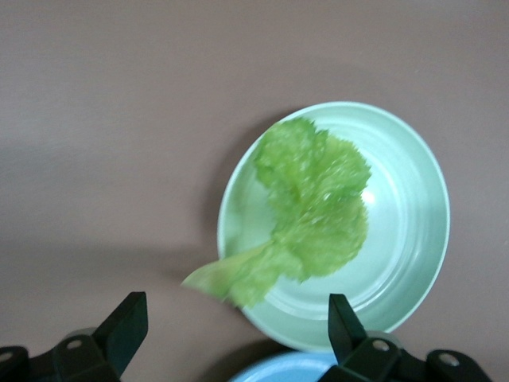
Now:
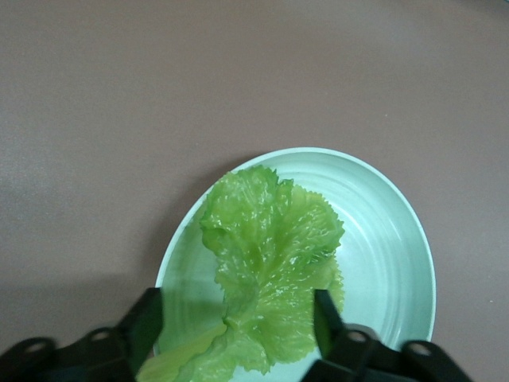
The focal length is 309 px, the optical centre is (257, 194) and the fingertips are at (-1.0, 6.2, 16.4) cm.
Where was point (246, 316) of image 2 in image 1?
[288, 236]
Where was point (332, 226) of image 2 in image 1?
[360, 169]
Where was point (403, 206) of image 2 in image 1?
[426, 155]
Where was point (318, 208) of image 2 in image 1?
[348, 154]
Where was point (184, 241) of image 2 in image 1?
[241, 177]
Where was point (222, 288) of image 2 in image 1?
[270, 210]
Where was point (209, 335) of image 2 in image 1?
[261, 245]
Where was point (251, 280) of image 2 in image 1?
[293, 209]
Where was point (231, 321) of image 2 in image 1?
[277, 238]
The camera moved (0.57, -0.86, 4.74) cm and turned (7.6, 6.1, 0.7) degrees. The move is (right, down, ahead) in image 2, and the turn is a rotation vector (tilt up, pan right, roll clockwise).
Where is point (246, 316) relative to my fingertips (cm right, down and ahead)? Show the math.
Same point in image 1: (288, 236)
Lens distortion: small
With the camera's turn undone = (288, 236) rotated by (-7.6, -6.1, -0.7) degrees = (256, 278)
Parallax in y = 278 − 316 = -38 px
Pixels from centre = 278 − 194 = 84 px
Depth = (focal length × move down − pixels from centre × move ahead) / parallax = (309 × (-0.86) − 84 × 4.74) / (-38) = (-265.74 − 398.16) / (-38) = -663.9 / (-38) = 17.5 cm
Right of the camera = (x − centre x) × depth / focal length = (246 − 257) × 17.5 / 309 = -0.6 cm
Down from the camera = (y − centre y) × depth / focal length = (316 − 194) × 17.5 / 309 = 6.9 cm
Offset = (right, down, depth) − fingertips = (-0.6, 6.9, 17.5) − (-1.0, 6.2, 16.4) = (0.4, 0.7, 1.1) cm
Between the fingers? maybe
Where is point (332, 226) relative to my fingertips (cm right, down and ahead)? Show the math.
Same point in image 1: (360, 169)
Lens distortion: small
With the camera's turn undone = (360, 169) rotated by (-7.6, -6.1, -0.7) degrees = (324, 209)
Parallax in y = 209 − 226 = -17 px
Pixels from centre = 209 − 194 = 15 px
Depth = (focal length × move down − pixels from centre × move ahead) / parallax = (309 × (-0.86) − 15 × 4.74) / (-17) = (-265.74 − 71.1) / (-17) = -336.84 / (-17) = 19.8 cm
Right of the camera = (x − centre x) × depth / focal length = (332 − 257) × 19.8 / 309 = 4.8 cm
Down from the camera = (y − centre y) × depth / focal length = (226 − 194) × 19.8 / 309 = 2.1 cm
Offset = (right, down, depth) − fingertips = (4.8, 2.1, 19.8) − (-1.0, 6.2, 16.4) = (5.8, -4.1, 3.4) cm
Between the fingers? no
